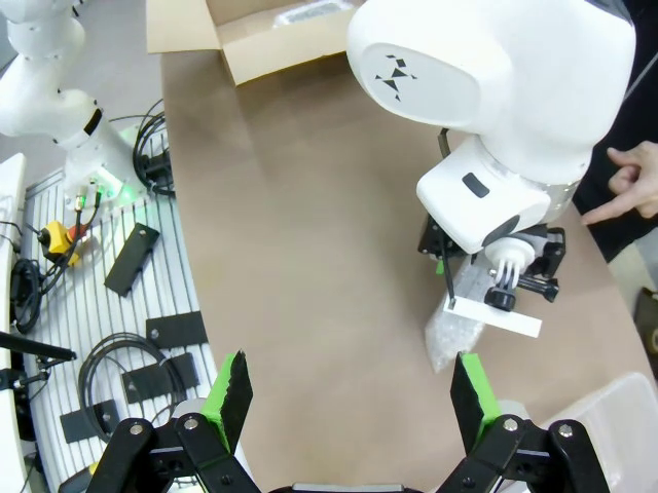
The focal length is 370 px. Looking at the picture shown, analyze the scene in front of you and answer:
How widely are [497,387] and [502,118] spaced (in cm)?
36.8

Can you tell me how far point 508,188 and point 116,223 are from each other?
76.4 centimetres

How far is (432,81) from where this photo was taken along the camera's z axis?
6.85 inches

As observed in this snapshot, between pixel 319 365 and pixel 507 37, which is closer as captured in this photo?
pixel 507 37

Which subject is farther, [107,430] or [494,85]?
[107,430]

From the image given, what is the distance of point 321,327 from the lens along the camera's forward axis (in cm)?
47.5

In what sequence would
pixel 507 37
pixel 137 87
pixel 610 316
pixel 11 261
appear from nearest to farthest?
pixel 507 37 < pixel 610 316 < pixel 11 261 < pixel 137 87

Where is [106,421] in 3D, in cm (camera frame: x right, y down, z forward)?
(-41.0, 30.8, 55.6)

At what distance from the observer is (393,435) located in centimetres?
41.8

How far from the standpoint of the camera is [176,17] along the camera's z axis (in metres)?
0.567

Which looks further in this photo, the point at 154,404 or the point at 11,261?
the point at 11,261

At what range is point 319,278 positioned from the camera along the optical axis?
500 millimetres

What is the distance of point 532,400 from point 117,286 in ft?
2.408

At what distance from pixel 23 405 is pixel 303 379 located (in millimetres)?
660

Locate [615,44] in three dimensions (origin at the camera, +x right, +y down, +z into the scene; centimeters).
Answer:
(13.9, -10.2, 12.0)

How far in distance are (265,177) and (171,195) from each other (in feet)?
0.919

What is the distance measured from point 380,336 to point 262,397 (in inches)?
6.69

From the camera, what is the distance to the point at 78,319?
647mm

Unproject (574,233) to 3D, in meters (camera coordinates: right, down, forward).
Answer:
(0.385, -0.034, 0.498)

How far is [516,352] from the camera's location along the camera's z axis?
44.3 centimetres

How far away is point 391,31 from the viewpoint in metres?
0.164

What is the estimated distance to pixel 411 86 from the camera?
0.603 feet

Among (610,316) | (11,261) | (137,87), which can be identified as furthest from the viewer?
(137,87)
